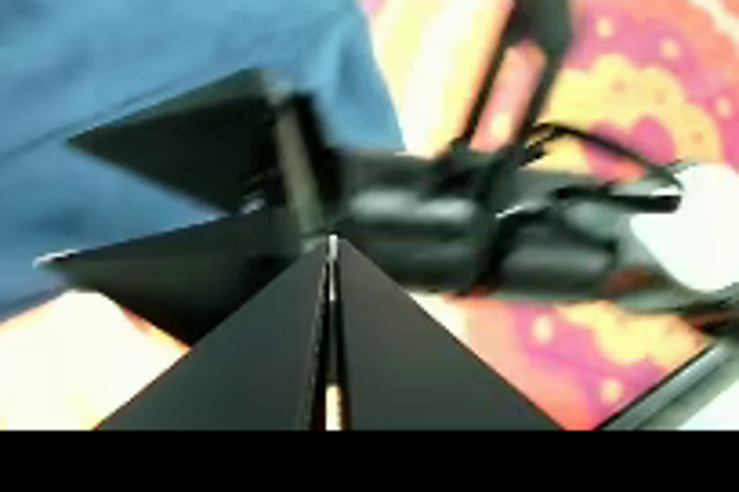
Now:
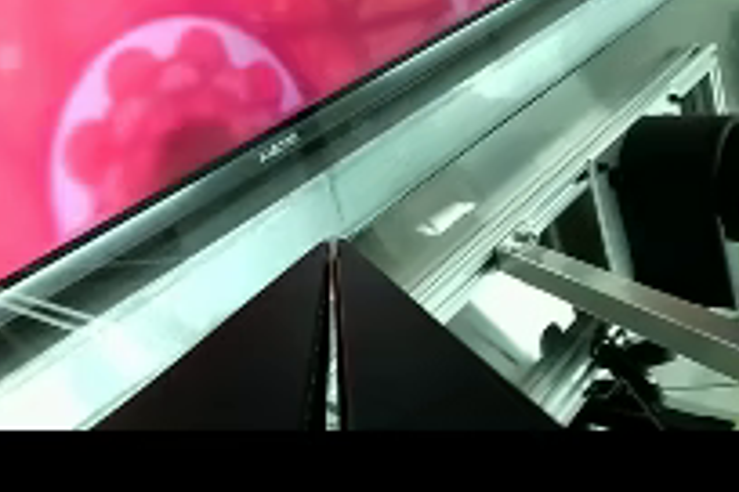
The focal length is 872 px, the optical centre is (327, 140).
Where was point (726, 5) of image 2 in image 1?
out of view
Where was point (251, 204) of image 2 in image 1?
out of view
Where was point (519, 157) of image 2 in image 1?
out of view
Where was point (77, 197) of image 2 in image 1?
out of view
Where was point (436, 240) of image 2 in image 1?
out of view
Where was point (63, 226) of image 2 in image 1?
out of view
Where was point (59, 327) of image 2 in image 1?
out of view
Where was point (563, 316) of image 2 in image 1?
out of view
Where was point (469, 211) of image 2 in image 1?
out of view
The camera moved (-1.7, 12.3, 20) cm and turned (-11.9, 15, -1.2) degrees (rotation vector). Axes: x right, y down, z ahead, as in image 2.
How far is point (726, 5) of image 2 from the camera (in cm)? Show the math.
In image 1: out of view, so can't triangulate
Depth by eye ≈ 83.9 cm
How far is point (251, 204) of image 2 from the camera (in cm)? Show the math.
In image 1: out of view, so can't triangulate
Depth by eye ≈ 43.6 cm
